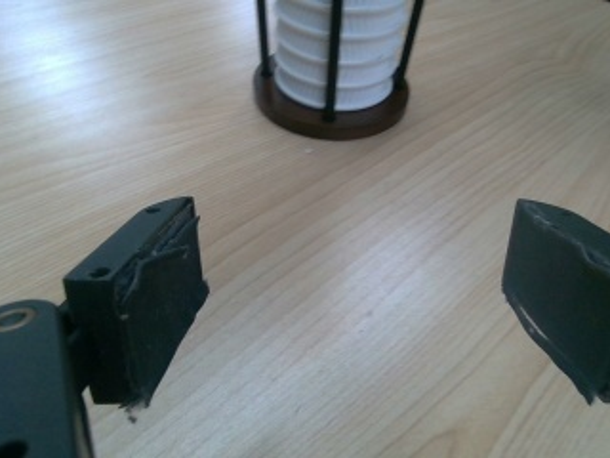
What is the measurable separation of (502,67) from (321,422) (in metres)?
0.313

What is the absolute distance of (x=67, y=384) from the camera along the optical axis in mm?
57

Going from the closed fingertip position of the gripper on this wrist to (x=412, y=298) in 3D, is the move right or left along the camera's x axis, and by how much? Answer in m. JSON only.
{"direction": "right", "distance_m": 0.033}

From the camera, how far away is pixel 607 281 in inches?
2.70

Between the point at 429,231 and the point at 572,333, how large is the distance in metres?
0.136

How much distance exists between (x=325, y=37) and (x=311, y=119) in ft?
0.155

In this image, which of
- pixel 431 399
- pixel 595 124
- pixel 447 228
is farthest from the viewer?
pixel 595 124

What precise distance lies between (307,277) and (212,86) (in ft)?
0.567

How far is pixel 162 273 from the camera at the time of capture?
8.5cm

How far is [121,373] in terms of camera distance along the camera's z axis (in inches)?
2.96

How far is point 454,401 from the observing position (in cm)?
15.5

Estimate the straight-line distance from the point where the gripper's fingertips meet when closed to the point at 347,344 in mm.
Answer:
74

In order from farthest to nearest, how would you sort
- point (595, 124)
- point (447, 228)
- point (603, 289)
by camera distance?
point (595, 124) → point (447, 228) → point (603, 289)

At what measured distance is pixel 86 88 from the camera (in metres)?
0.286

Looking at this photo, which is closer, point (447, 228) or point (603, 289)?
point (603, 289)

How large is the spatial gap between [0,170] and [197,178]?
104 mm

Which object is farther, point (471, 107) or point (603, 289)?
point (471, 107)

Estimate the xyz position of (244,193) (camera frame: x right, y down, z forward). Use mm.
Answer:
(-32, -19, 225)

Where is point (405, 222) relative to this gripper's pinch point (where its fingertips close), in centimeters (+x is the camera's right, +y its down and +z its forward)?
(3.6, -0.6, 10.4)

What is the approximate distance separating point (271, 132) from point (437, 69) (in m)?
0.156

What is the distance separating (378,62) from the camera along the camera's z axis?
238 mm

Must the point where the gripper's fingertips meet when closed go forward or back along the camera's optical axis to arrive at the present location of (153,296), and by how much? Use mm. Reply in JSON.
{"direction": "back", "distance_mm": 29}

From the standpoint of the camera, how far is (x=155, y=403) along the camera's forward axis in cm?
15.3

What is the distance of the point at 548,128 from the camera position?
27.6 centimetres

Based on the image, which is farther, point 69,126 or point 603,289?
point 69,126

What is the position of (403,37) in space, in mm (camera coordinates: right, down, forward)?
(61, -119, 254)

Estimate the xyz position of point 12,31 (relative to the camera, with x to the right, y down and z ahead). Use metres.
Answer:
(-0.228, -0.154, 0.334)
